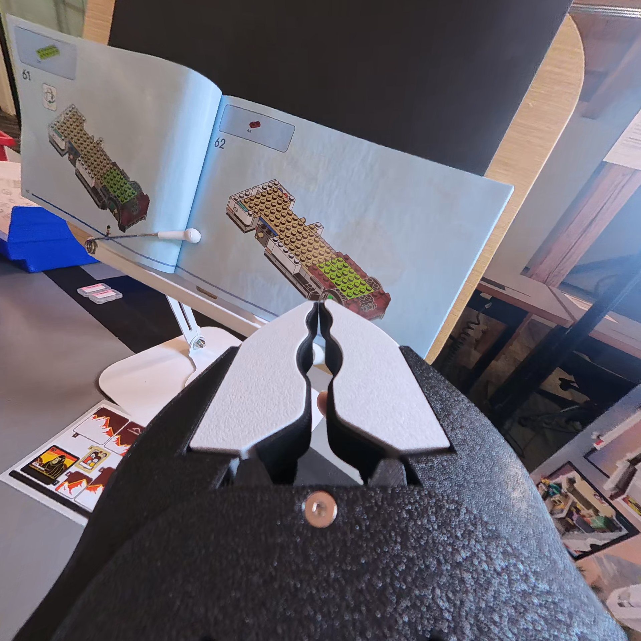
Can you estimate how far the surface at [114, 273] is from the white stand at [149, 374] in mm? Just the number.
267
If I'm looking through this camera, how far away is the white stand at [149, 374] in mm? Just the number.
312
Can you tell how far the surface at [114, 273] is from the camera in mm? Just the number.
468
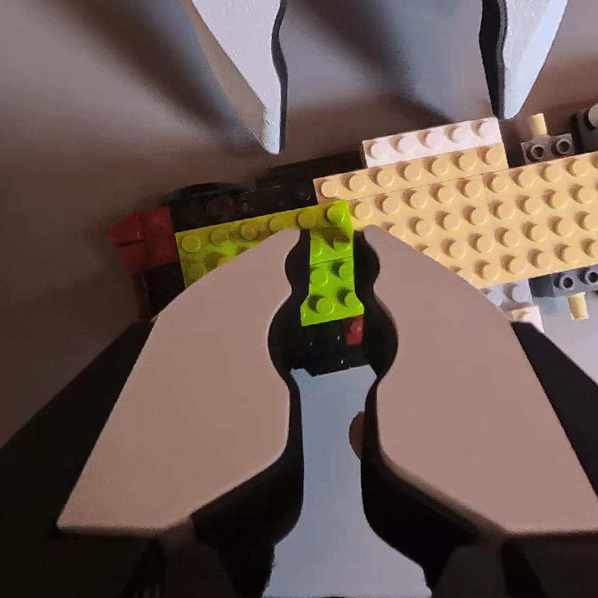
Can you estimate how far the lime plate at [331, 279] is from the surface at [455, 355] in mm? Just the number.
65
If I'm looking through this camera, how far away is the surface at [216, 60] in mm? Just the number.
134
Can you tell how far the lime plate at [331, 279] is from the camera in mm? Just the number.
148
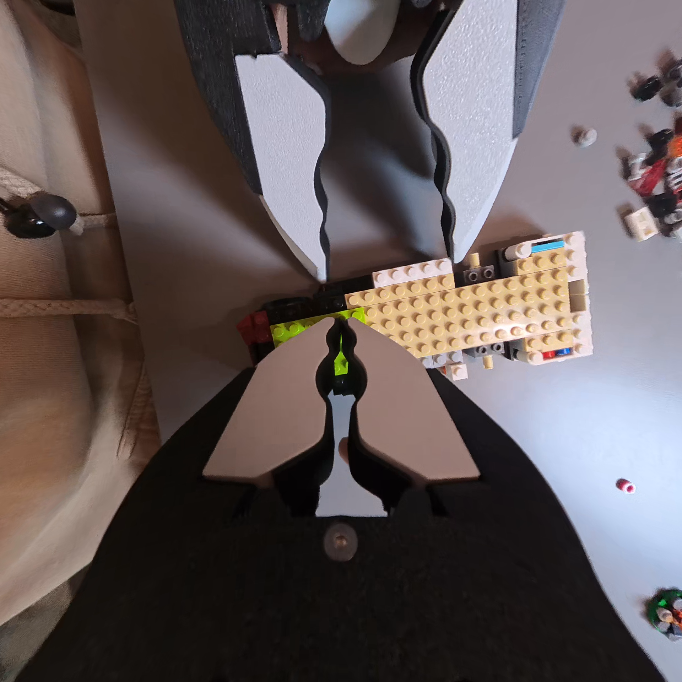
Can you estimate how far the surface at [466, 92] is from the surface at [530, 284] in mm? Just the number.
93
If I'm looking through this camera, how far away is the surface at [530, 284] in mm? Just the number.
145
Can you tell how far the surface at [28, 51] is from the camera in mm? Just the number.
145
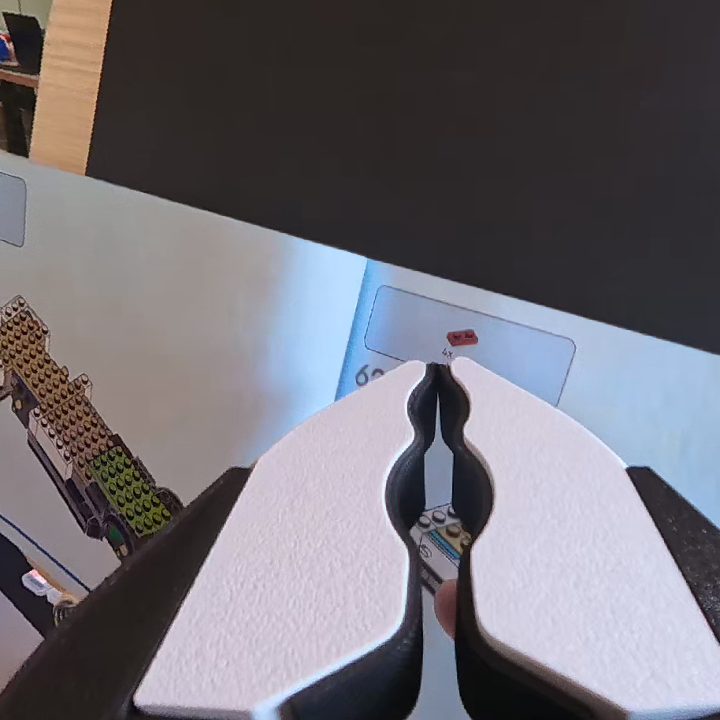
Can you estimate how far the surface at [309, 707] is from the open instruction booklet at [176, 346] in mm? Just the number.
130
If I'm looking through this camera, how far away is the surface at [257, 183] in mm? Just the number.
188
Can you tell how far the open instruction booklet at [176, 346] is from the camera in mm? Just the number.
181
